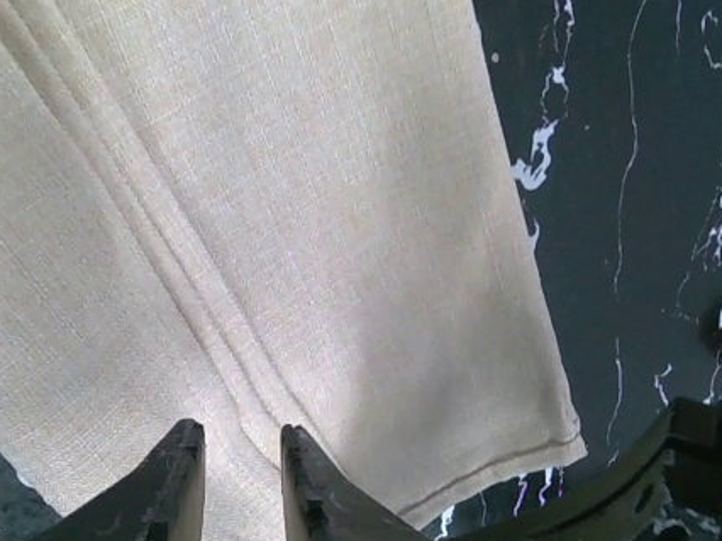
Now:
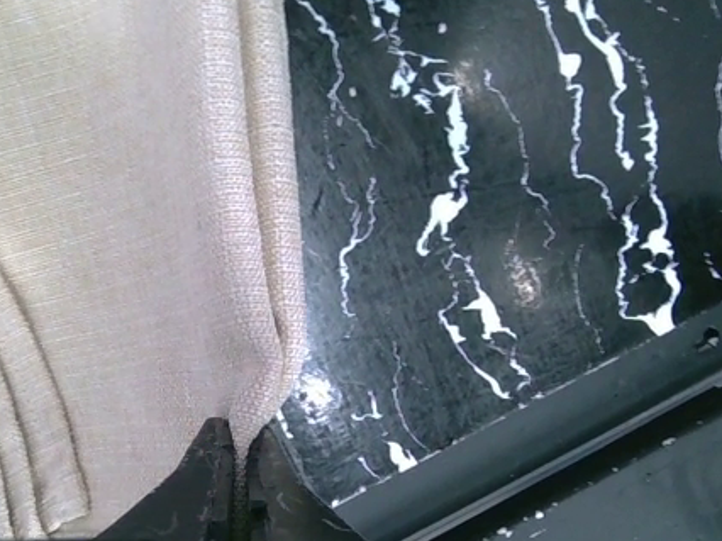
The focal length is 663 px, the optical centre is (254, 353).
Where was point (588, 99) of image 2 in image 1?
[529, 490]
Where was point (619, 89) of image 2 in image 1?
[547, 484]
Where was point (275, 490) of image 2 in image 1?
on the gripper
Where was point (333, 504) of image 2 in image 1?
on the gripper
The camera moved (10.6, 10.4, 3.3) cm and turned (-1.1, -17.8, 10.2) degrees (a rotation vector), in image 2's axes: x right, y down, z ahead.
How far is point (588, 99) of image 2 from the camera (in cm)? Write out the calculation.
In image 1: (529, 490)
Lens distortion: small
Without the rotation = (529, 490) rotated by (1.1, 17.8, -10.2) degrees = (840, 422)
Parallax in y = 422 - 99 = 323 px
Pixels from centre = 422 - 353 = 69 px
Depth = (focal length × move down - pixels from centre × move ahead) / parallax = (663 × 10.4 - 69 × 3.3) / 323 = (6895.2 - 227.7) / 323 = 6667.5 / 323 = 20.6 cm
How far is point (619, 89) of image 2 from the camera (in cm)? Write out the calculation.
In image 1: (547, 484)
Lens distortion: small
Without the rotation = (547, 484) rotated by (1.1, 17.8, -10.2) degrees = (865, 412)
Parallax in y = 412 - 89 = 323 px
Pixels from centre = 412 - 353 = 59 px
Depth = (focal length × move down - pixels from centre × move ahead) / parallax = (663 × 10.4 - 59 × 3.3) / 323 = (6895.2 - 194.7) / 323 = 6700.5 / 323 = 20.7 cm
